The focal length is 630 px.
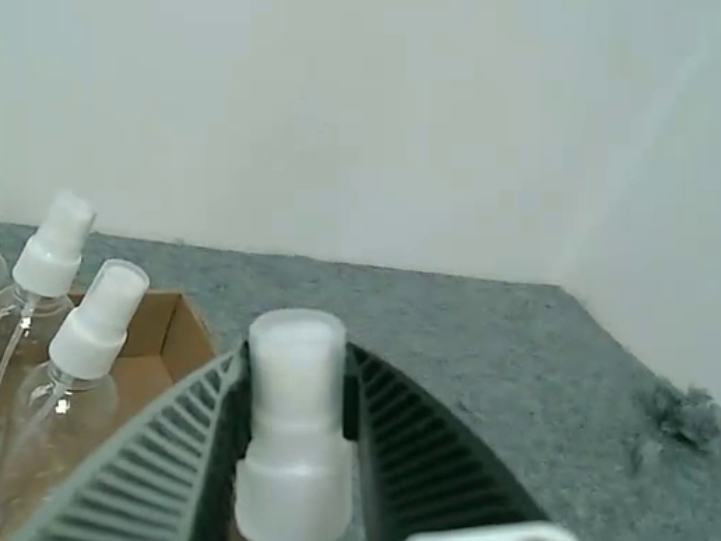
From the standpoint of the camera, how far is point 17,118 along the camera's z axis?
50.4 centimetres

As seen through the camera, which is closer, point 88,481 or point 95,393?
point 88,481

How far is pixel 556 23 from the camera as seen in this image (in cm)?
65.0

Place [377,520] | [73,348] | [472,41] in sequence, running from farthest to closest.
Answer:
[472,41] > [73,348] > [377,520]

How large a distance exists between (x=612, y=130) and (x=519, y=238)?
17.1cm

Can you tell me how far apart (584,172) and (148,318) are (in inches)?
22.97

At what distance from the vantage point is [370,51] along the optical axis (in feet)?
1.95

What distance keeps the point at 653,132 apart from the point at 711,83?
8.1 cm

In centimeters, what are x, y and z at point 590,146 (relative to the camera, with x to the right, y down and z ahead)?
(28.1, -15.2, 78.4)

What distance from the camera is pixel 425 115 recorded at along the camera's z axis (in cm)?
66.4

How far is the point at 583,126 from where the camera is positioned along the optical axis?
758mm

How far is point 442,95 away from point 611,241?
1.252 ft

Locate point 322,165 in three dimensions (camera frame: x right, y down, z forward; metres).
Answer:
(-0.040, -0.109, 0.650)

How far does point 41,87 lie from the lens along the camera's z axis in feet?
1.63

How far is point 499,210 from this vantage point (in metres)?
0.79

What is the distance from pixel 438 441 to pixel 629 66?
737 mm

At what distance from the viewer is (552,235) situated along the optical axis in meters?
0.86

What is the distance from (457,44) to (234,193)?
10.46 inches

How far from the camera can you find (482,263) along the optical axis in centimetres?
83.9

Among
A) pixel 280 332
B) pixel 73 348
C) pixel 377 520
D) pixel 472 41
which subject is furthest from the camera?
pixel 472 41

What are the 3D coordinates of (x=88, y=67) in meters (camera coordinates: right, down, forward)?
(-0.220, -0.164, 0.504)

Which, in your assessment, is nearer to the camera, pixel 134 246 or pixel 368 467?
pixel 368 467

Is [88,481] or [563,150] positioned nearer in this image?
[88,481]
